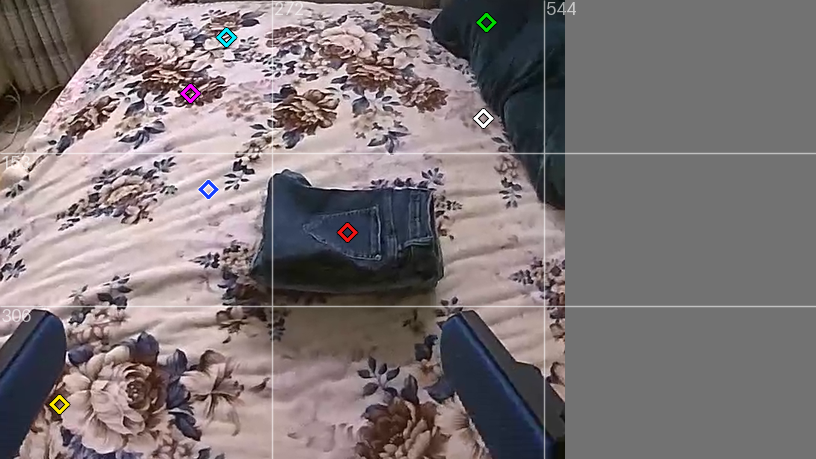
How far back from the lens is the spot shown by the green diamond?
108.6cm
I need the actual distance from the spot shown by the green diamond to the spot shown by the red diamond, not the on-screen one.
81.4cm
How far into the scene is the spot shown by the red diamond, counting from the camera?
72.3cm
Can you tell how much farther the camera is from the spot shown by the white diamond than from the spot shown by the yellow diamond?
39.7cm
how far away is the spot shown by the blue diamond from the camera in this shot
92.0cm
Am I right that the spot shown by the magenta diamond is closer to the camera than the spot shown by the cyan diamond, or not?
Yes
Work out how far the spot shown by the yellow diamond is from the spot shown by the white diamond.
109.2cm
